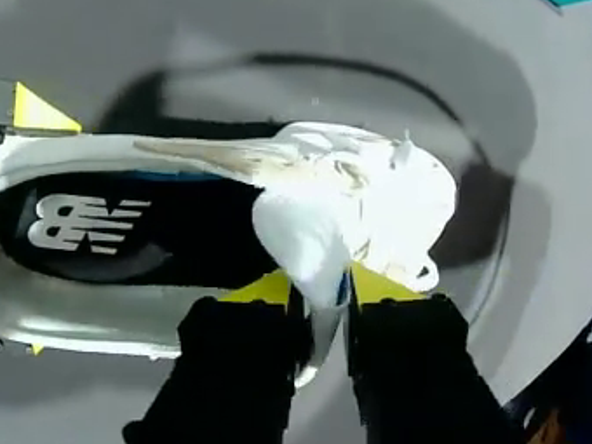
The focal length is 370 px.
<question>what is distance of the dark insole near column 87, row 223 to the camera
(in inches)</question>
<answer>5.9</answer>
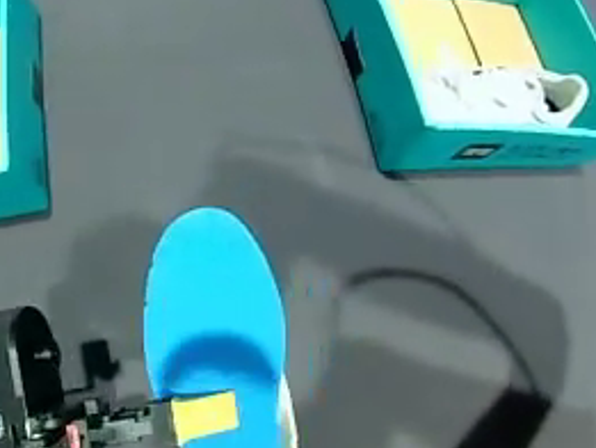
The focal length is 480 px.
<question>what is distance of the point at column 316, row 108 to the camera
(in inches)</question>
<answer>23.7</answer>
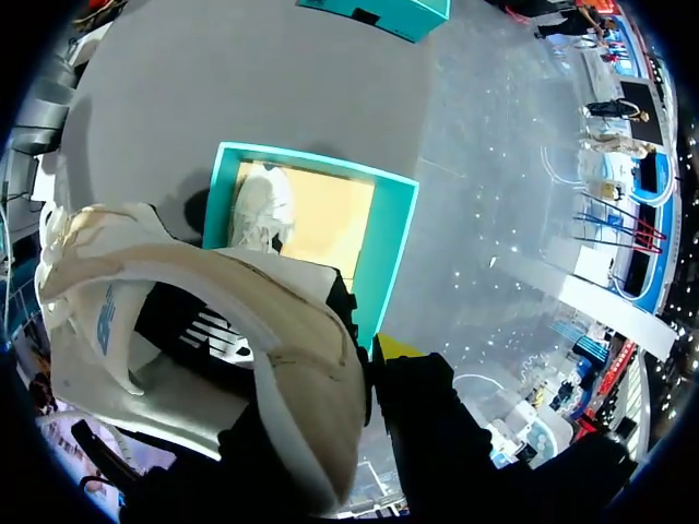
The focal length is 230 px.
<question>what is distance of the shoebox near column 395, row 246 to the camera
(in inches)</question>
<answer>14.7</answer>
